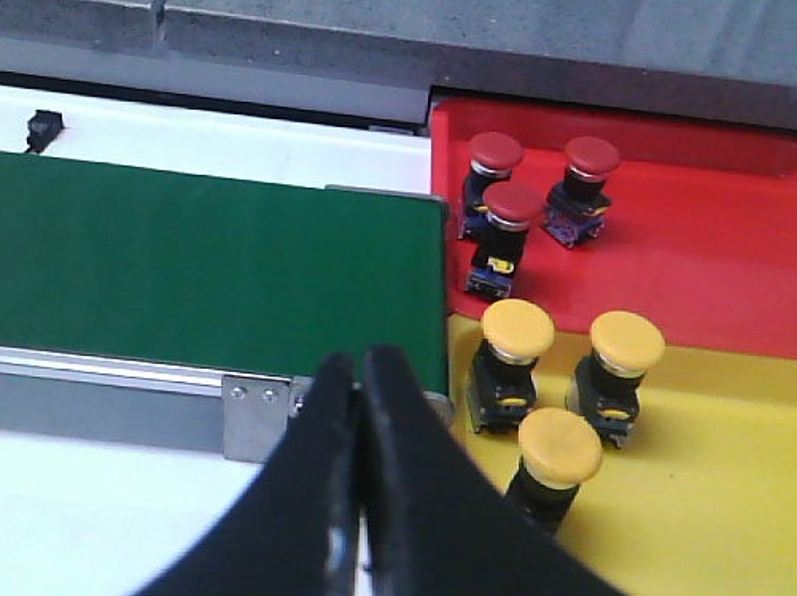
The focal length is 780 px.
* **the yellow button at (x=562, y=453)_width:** 4 cm.
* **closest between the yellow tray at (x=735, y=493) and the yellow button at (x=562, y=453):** The yellow button.
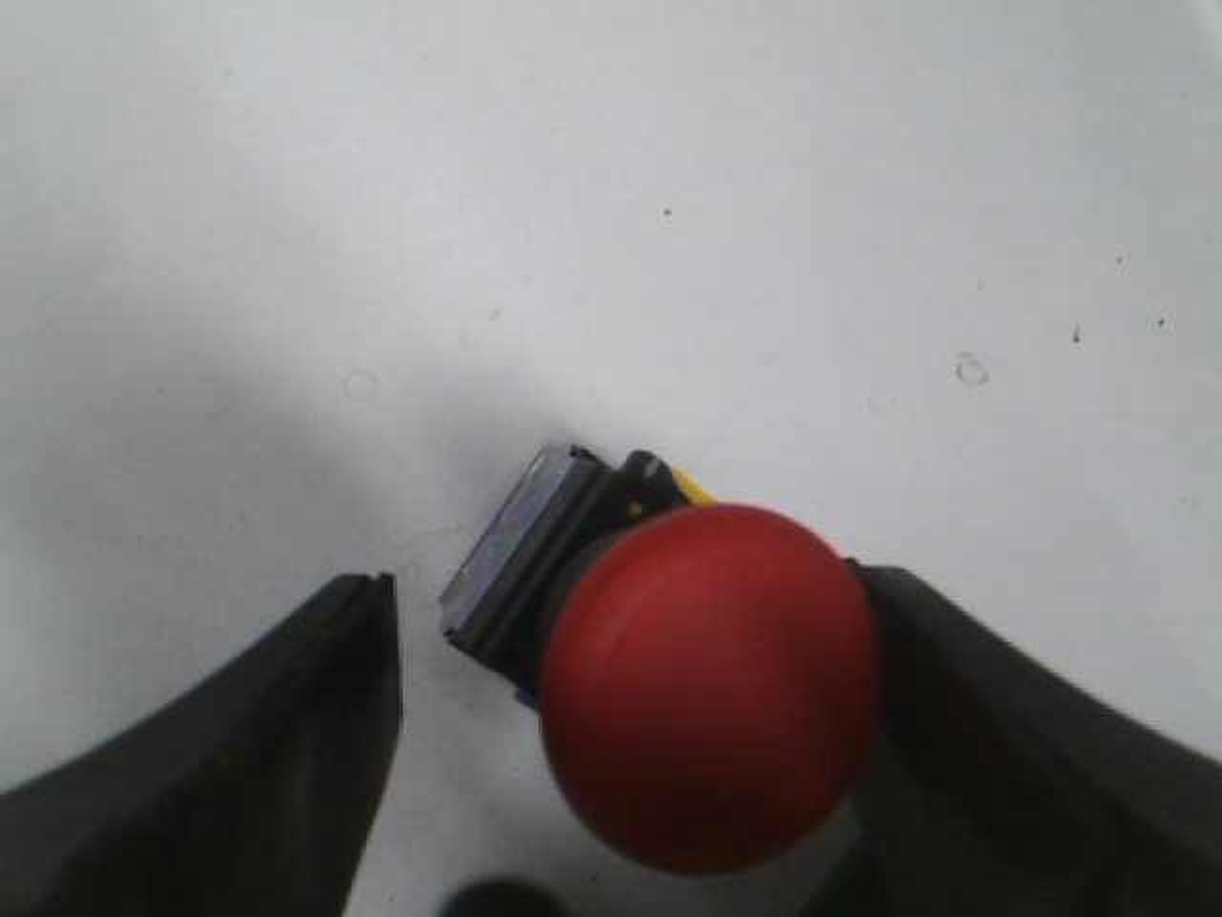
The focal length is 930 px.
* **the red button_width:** 4 cm.
